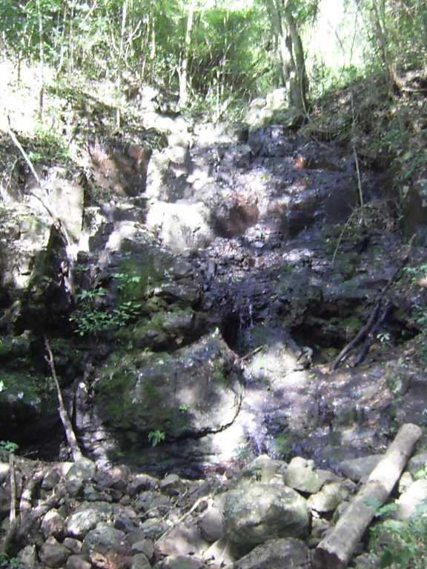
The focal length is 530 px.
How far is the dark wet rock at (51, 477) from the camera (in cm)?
630.9
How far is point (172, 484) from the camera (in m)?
6.793
